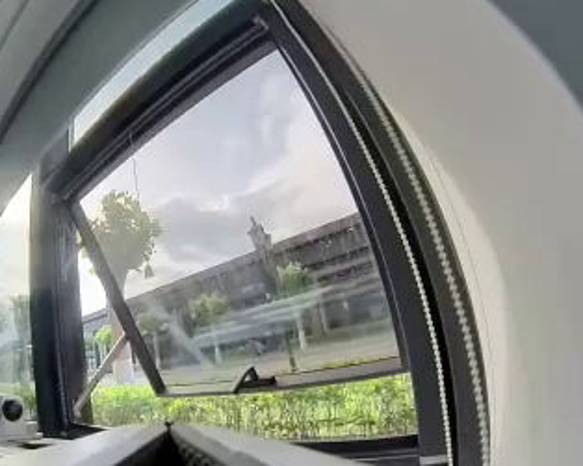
measured depth of the surface at [390, 268] (cm) = 34.4
d(the surface at [43, 338], the surface at [387, 335]) (cm) = 89.3
Distance (the surface at [142, 335], the surface at [390, 268]) (cm) = 74.0
farther from viewpoint the surface at [43, 338] vs the surface at [52, 47] = surface at [52, 47]
distance camera to the surface at [387, 335] (cm) = 64.2
depth to the surface at [420, 336] (cm) = 31.7
the surface at [142, 335] range from camera (cm) = 73.9
range to the surface at [138, 186] (cm) = 69.3
